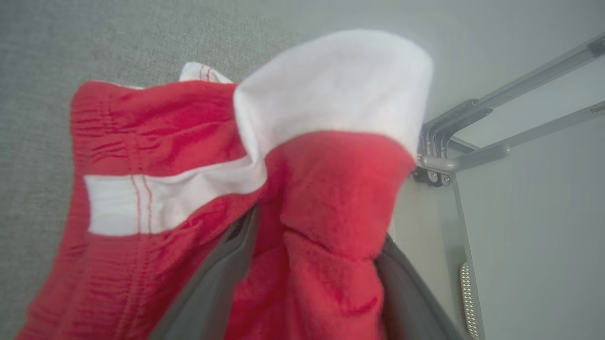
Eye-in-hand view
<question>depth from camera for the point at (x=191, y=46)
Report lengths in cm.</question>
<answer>14.9</answer>
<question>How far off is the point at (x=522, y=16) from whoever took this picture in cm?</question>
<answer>35.6</answer>
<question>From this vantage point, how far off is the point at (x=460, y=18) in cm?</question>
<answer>37.4</answer>
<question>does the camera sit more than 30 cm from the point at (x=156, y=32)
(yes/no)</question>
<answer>no</answer>
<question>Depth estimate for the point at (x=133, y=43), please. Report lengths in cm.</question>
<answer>13.2</answer>
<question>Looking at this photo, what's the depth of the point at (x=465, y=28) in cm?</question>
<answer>38.8</answer>
